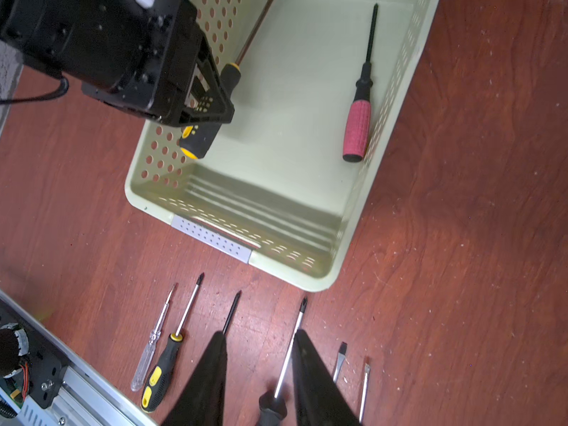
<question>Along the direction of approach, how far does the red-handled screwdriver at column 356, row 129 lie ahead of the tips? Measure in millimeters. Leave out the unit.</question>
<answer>180</answer>
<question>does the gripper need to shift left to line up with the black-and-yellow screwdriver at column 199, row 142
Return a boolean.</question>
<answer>true</answer>
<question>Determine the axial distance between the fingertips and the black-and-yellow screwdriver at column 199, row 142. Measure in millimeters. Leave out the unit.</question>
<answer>179</answer>
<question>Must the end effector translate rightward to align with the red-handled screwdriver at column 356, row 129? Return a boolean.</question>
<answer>true</answer>
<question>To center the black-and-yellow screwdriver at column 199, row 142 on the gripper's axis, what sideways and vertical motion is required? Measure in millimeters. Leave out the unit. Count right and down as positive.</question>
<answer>[-67, -38]</answer>
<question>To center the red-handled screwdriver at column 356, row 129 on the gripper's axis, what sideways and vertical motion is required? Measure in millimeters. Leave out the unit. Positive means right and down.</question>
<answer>[87, -51]</answer>
